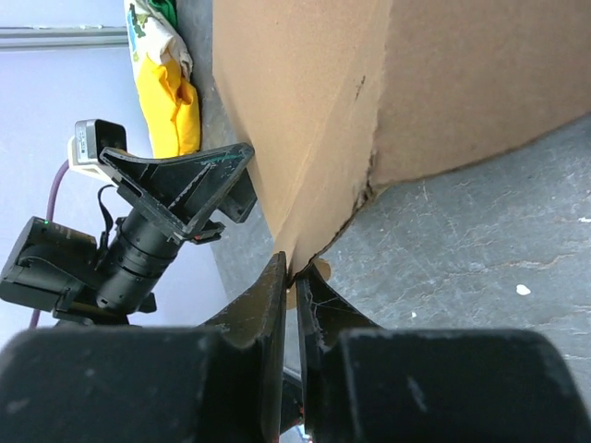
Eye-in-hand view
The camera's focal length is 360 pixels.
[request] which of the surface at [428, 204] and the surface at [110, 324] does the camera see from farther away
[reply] The surface at [110, 324] is further.
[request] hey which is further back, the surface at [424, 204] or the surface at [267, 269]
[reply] Probably the surface at [424, 204].
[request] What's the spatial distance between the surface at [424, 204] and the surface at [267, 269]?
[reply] I'd say 6.5 inches.
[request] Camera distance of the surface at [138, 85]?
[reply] Estimated at 23.9 inches.
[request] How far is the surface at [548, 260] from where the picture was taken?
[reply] The depth is 7.6 inches.
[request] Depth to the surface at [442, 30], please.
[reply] Roughly 5.3 inches.
